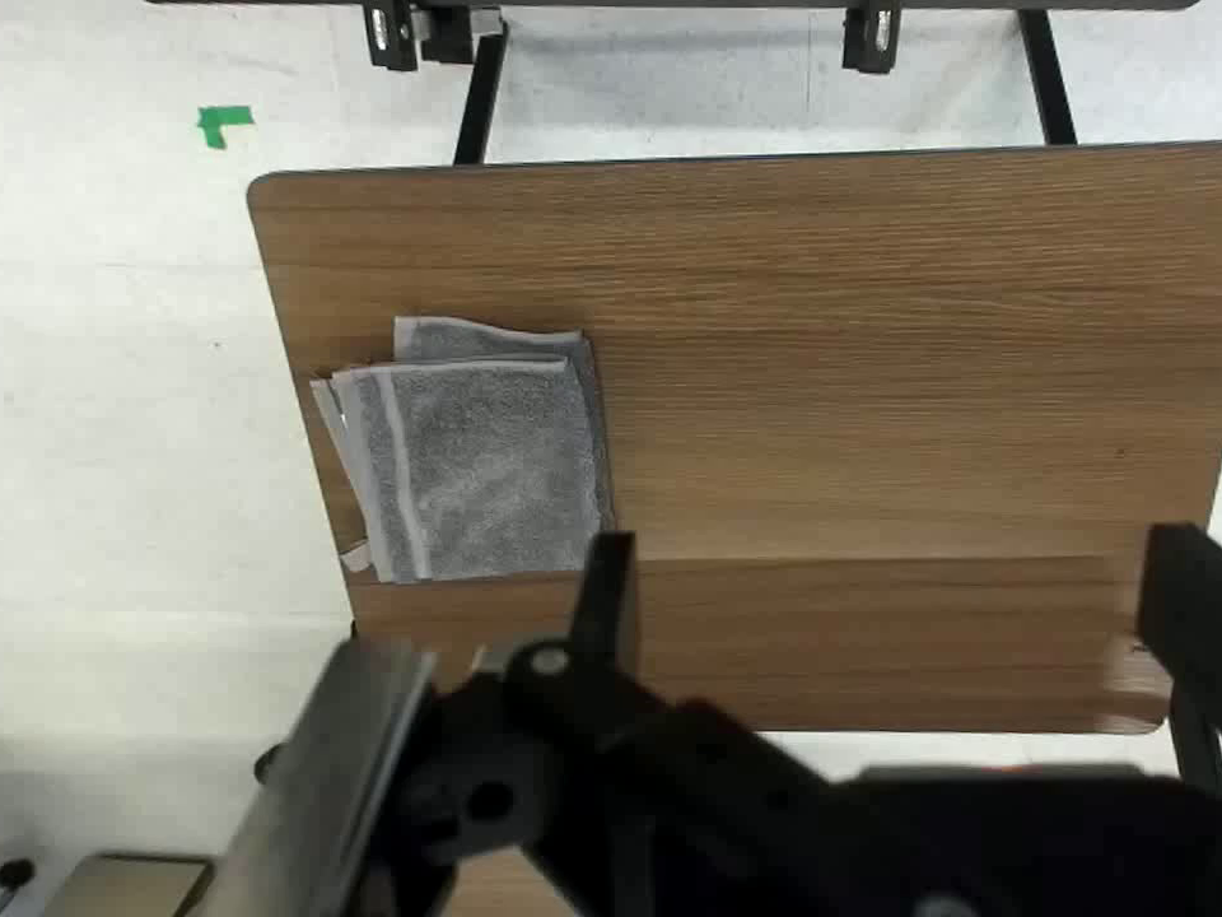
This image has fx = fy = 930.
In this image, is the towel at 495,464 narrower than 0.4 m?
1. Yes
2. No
1. Yes
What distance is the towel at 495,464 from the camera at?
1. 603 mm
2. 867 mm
1. 603 mm
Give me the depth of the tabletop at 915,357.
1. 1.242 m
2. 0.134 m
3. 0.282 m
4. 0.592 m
4. 0.592 m
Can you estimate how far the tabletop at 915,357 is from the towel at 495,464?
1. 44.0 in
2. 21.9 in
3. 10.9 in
3. 10.9 in
